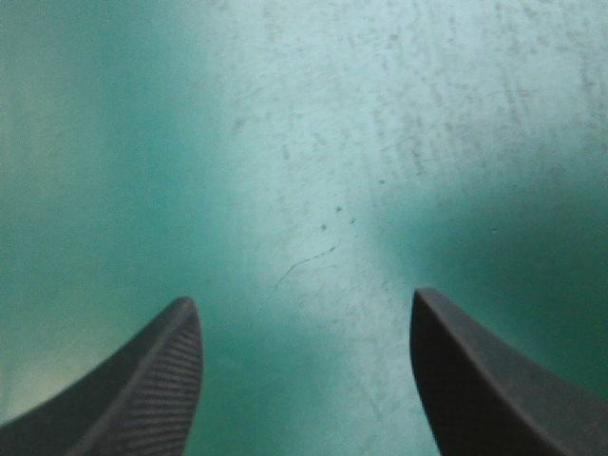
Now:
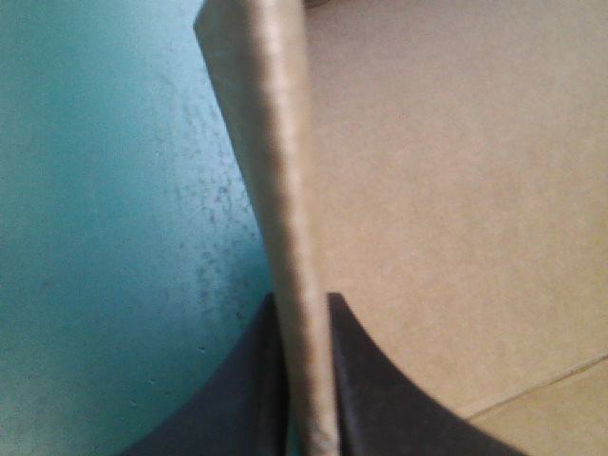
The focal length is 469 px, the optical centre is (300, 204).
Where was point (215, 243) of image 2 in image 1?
[394, 92]
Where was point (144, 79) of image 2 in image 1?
out of view
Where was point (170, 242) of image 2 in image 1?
[352, 91]
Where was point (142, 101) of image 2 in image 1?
out of view
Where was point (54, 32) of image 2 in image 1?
out of view
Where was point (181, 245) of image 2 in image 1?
[363, 94]
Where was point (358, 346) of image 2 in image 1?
on the gripper
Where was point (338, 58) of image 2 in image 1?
out of view
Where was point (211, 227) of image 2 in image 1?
[389, 78]
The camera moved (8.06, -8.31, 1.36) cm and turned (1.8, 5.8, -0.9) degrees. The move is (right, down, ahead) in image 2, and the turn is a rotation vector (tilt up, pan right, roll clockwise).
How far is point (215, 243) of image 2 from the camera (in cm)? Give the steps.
Match in image 1: (394, 92)
Lens distortion: small
Without the rotation = (394, 92) rotated by (-1.8, -5.8, 0.9) degrees = (347, 110)
Disparity in y = 110 − 243 = -133 px
Pixels from centre = 110 − 204 = -94 px
Depth = (focal length × move down − pixels from centre × move ahead) / disparity = (469 × (-8.31) − (-94) × 1.36) / (-133) = (-3897.39 − (-127.84)) / (-133) = -3769.55 / (-133) = 28.3 cm
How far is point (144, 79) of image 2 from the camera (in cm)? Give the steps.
Match in image 1: out of view, so can't triangulate
Estimated depth ≈ 30.9 cm
